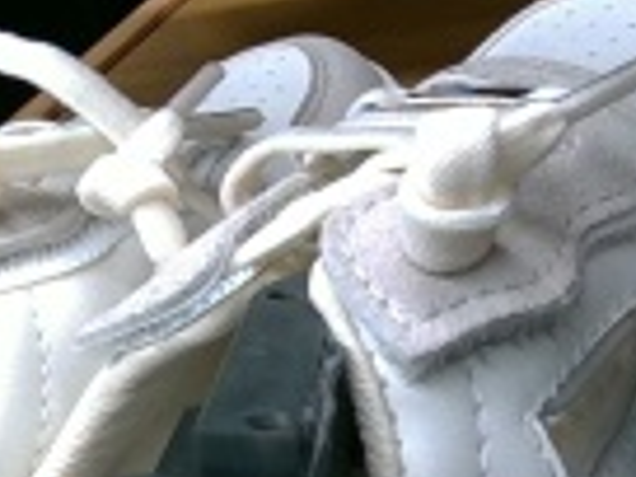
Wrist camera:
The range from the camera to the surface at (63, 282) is 0.130 m.
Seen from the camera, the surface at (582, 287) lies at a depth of 0.099 m.
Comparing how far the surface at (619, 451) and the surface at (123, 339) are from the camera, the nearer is the surface at (619, 451).
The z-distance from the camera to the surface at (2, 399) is 0.122 m.
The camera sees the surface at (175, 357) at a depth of 0.122 m.
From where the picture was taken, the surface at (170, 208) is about 0.130 m away.
